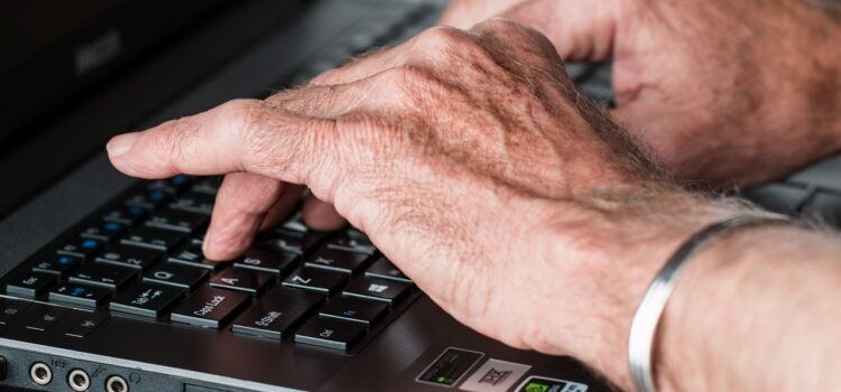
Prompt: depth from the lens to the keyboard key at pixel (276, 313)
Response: 55 centimeters.

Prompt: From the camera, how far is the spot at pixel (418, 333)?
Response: Roughly 55 centimeters.

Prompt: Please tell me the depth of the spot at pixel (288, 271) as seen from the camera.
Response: The camera is 58 centimeters from the spot at pixel (288, 271).

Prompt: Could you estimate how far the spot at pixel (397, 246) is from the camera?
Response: Approximately 54 centimeters.

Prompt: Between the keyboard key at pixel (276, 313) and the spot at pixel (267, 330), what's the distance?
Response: About 1 centimeter apart.

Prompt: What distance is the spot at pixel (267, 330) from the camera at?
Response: That's 54 centimeters.

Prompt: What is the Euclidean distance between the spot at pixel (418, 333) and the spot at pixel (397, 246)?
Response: It comes to 3 centimeters.

